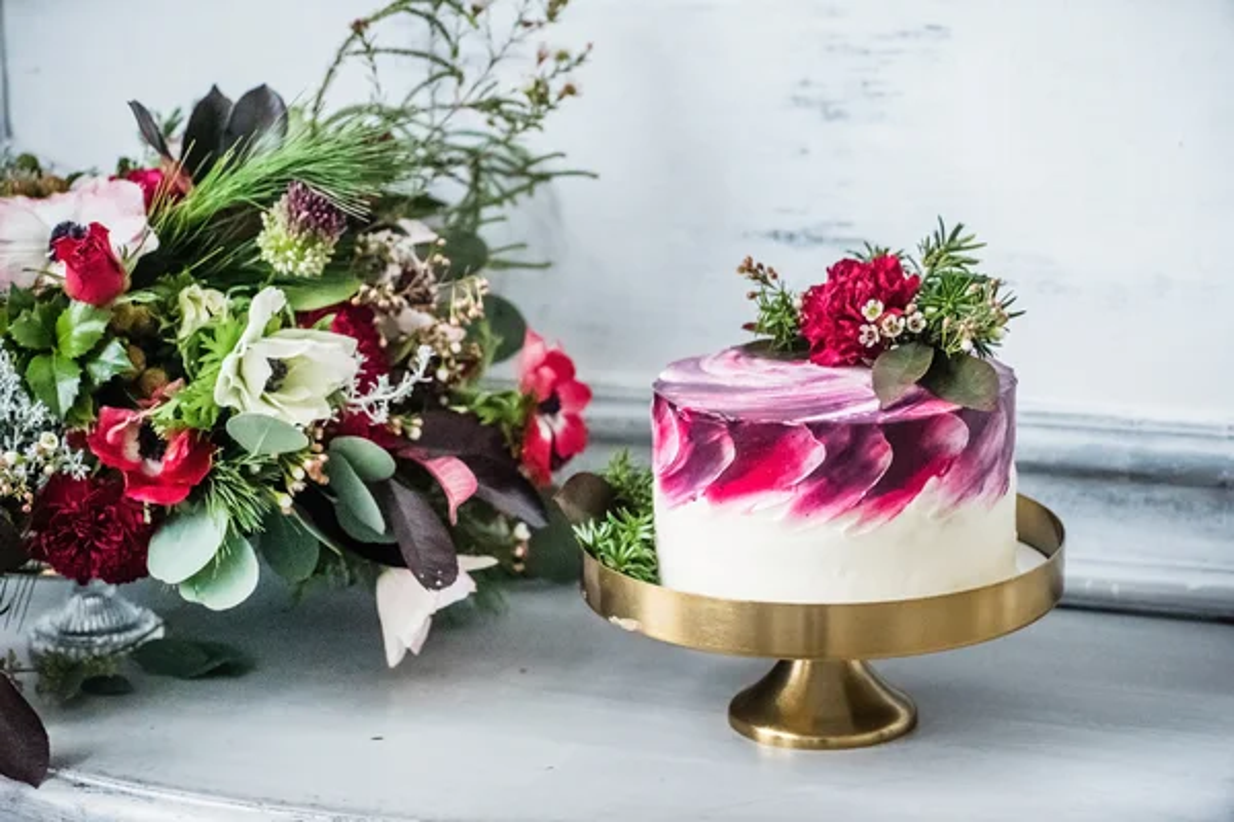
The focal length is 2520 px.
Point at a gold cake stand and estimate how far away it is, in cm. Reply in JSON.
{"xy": [833, 642], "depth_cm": 130.6}
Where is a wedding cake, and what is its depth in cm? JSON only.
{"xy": [846, 440], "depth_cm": 128.9}
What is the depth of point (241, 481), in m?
1.388
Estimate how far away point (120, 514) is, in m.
1.399
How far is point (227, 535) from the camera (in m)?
1.405
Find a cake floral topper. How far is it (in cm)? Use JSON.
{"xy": [895, 317], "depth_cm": 133.6}
